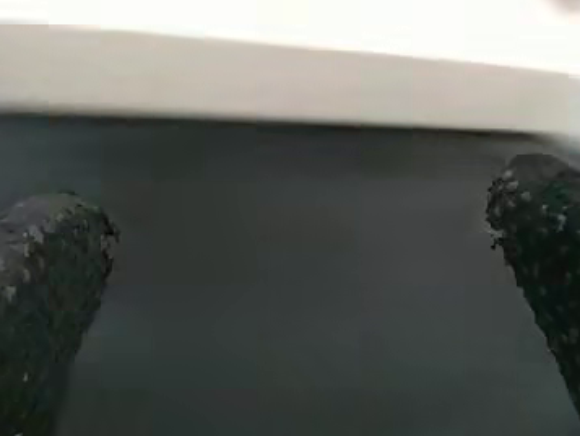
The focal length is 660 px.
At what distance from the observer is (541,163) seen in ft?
0.329

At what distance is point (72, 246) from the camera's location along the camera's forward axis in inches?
3.37

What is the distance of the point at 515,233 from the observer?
9.7 centimetres

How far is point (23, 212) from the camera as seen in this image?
82 millimetres

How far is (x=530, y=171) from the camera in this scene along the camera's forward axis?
3.86 inches

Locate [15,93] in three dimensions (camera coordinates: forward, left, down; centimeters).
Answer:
(22.4, 9.6, -4.3)

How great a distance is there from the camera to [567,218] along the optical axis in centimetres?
8.6

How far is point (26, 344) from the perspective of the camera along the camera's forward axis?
0.233 ft

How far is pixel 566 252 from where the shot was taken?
0.280 ft

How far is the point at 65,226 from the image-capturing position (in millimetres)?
84

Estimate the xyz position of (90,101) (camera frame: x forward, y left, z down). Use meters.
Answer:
(0.236, 0.073, -0.042)

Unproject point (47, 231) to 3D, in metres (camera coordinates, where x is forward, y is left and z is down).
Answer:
(0.080, 0.030, 0.002)
